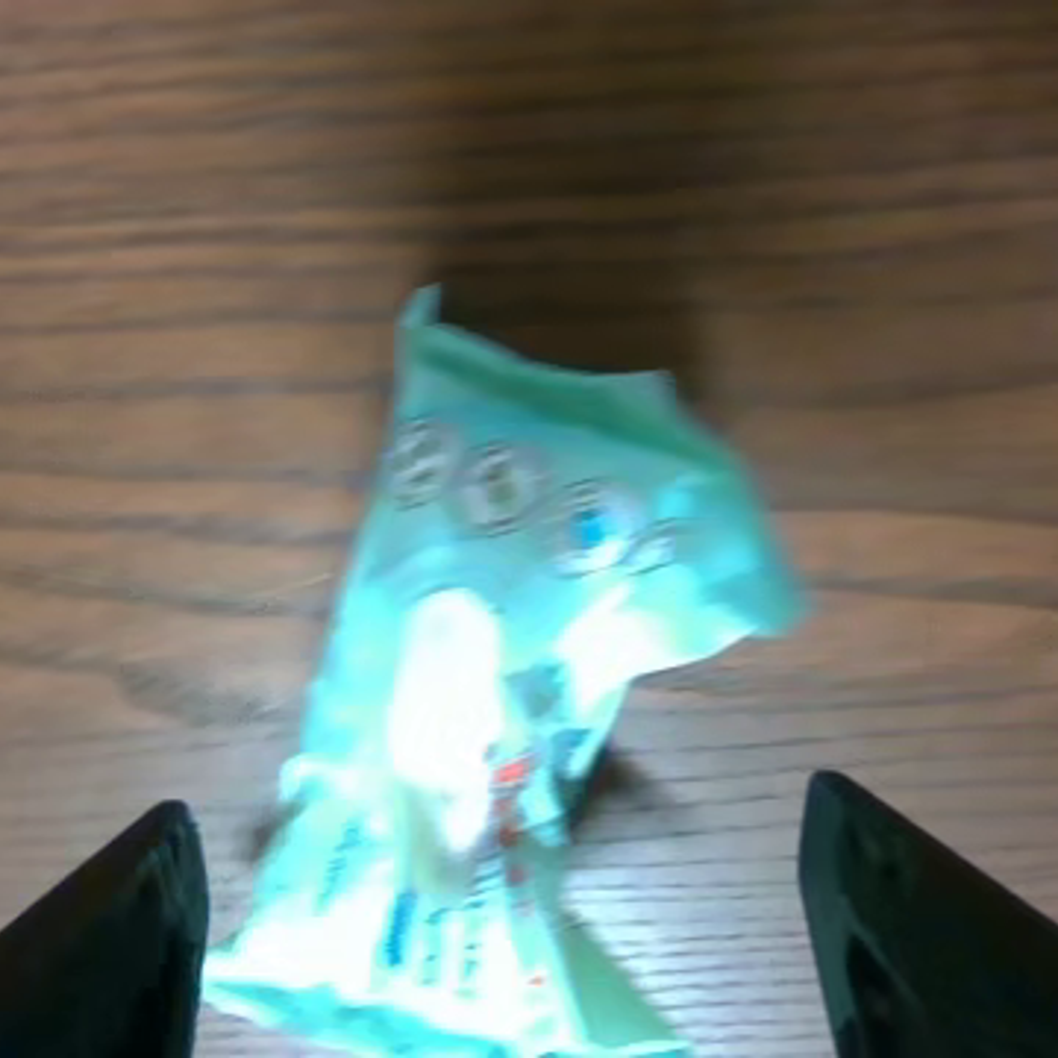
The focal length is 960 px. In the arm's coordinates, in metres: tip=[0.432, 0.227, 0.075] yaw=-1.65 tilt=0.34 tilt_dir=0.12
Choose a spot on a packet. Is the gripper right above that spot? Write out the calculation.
Packet: at (568, 562)
Spot straight below the gripper: (499, 744)
Error right in the image: about 0.010 m
Error up in the image: about 0.027 m
Image right, in the arm's axes = (cos(yaw), sin(yaw)) = (cos(-1.65), sin(-1.65)) = (-0.079, -0.997)
Image up, in the arm's axes = (-sin(yaw), cos(yaw)) = (0.997, -0.079)
Move = error right * image right + error up * image up = 0.010 * (-0.079, -0.997) + 0.027 * (0.997, -0.079) = (0.026, -0.012) m
Goal = tip + move = (0.432, 0.227) + (0.026, -0.012) = (0.458, 0.215) m
Distance to move = sqrt(0.026^2 + (-0.012)^2) = 0.029 m
Lined up (within 0.02 m)? 0.029 >= 0.02, so no
